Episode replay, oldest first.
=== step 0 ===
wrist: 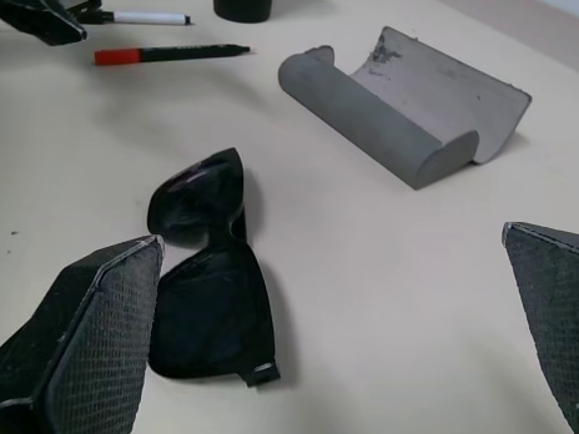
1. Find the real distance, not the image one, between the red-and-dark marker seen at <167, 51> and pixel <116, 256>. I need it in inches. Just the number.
14.4
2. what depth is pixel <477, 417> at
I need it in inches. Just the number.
7.5
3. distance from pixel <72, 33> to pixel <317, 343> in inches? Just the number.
7.8
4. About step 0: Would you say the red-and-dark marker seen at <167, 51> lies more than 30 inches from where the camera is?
no
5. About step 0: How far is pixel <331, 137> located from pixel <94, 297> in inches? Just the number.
11.4
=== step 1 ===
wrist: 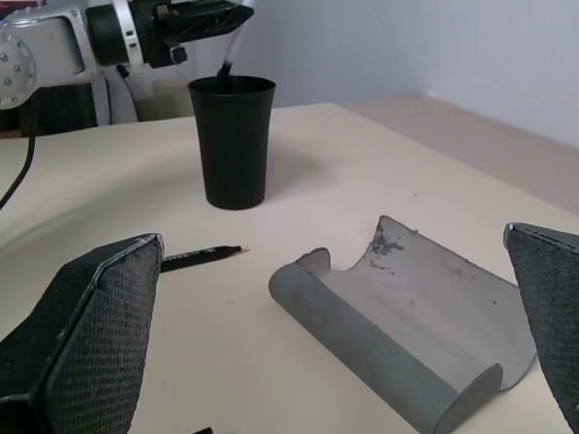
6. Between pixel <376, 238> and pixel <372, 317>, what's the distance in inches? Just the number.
3.2
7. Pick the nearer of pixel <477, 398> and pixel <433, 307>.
pixel <477, 398>
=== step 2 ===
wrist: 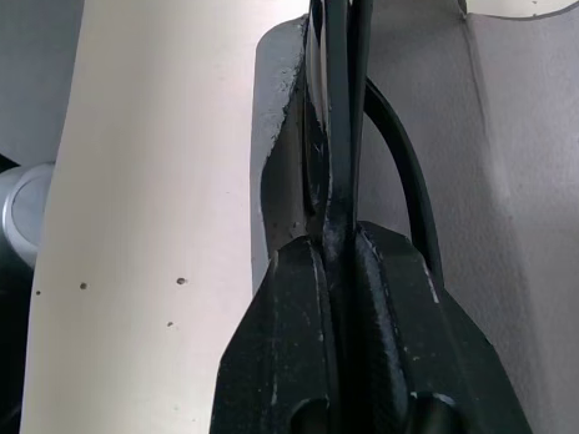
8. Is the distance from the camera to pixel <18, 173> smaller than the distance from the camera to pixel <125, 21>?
no
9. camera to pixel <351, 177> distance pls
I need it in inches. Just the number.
3.4
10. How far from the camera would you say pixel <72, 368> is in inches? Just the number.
6.3
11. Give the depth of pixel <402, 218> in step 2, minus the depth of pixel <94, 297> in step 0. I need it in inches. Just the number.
2.3
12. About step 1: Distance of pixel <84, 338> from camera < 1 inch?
no
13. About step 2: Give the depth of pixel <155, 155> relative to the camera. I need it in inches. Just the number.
6.7
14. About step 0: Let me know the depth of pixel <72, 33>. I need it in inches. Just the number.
9.9
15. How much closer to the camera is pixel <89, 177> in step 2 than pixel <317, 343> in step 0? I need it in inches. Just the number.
1.2
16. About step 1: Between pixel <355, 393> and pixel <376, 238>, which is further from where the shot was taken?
pixel <376, 238>
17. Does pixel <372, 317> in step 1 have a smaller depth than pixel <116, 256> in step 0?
no
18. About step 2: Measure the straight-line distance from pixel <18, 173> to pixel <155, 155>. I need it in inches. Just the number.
9.4
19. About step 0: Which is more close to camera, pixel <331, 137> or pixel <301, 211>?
pixel <301, 211>
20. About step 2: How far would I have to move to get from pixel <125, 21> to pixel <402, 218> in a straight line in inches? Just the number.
5.6
